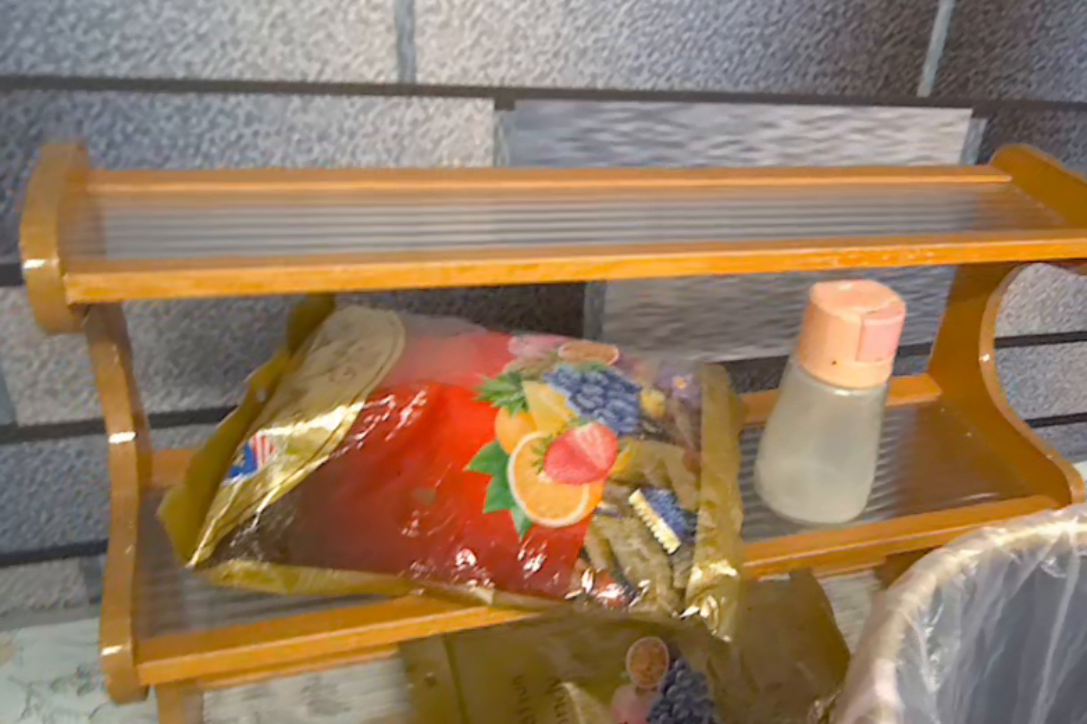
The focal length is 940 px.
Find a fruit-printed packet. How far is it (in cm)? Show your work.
Position in the image: (441, 455)
Endpoints: (212, 436), (737, 487)
Size in the image = √((737 − 212)² + (487 − 436)²) = 527 px
Real size ≈ 23.7 cm
Distance = focal length × real size ÷ size in the image = 940 × 23.7 ÷ 527 = 42.3 cm
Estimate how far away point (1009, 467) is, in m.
0.57
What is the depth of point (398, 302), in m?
0.58
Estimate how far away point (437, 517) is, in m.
0.40
